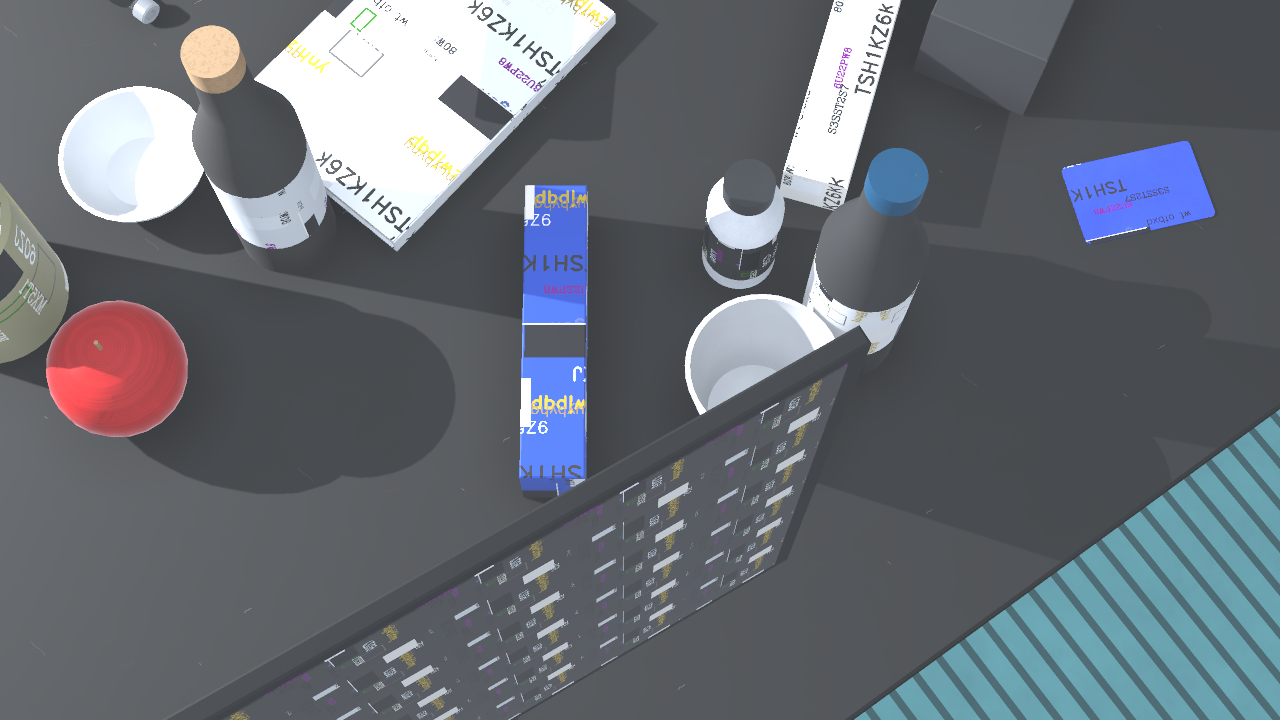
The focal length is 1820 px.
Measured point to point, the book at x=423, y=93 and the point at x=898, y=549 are 41.3 cm apart.
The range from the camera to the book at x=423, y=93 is 115.9 cm.
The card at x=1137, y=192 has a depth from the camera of 115.7 cm.
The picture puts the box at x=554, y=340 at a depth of 107.3 cm.
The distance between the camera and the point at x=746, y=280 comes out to 112.1 cm.
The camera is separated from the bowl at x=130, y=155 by 115.5 cm.
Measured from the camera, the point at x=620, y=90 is 117.8 cm away.
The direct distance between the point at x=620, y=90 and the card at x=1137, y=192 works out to 33.6 cm.
